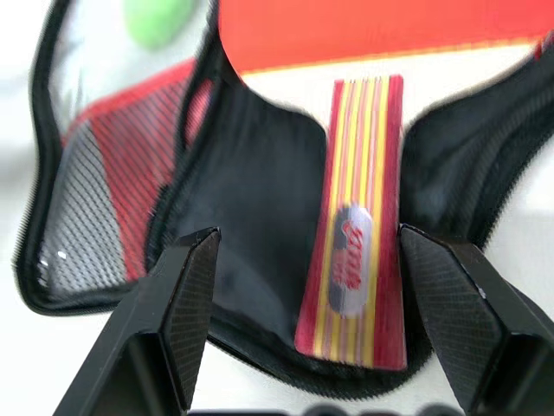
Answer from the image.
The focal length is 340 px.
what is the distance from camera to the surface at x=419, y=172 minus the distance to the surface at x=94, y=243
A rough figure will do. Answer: -3 inches, approximately.
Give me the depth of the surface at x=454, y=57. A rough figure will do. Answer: 5 inches or so.
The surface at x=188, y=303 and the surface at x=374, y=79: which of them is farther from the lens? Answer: The surface at x=374, y=79 lies farther out.
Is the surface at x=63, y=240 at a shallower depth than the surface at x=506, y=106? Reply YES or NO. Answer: NO
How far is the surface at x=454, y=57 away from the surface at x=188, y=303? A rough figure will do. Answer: They're about 5 inches apart.
